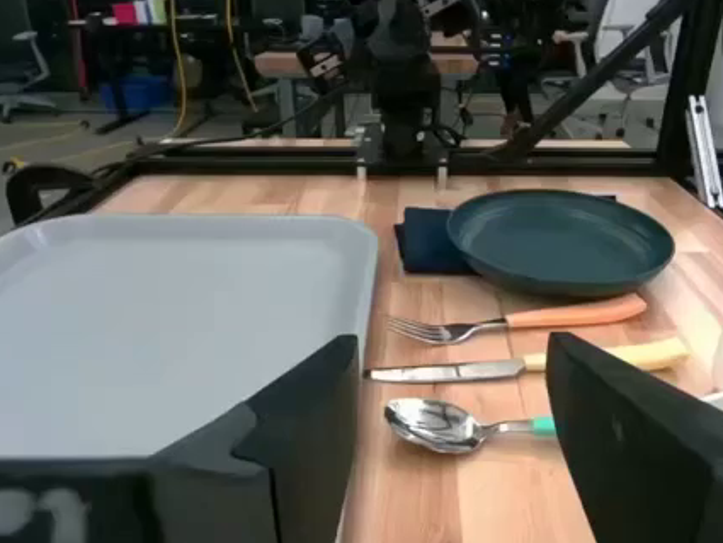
If the frame stays fixed, which way must the picture move to put the tray located at (x=92, y=336) in the centre, left or right? Return JSON.
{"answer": "right"}
Which half of the picture would contain the part of the tray located at (x=92, y=336), right or left, after a flip that keeps the top and bottom edges where they are? Return JSON.
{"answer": "right"}
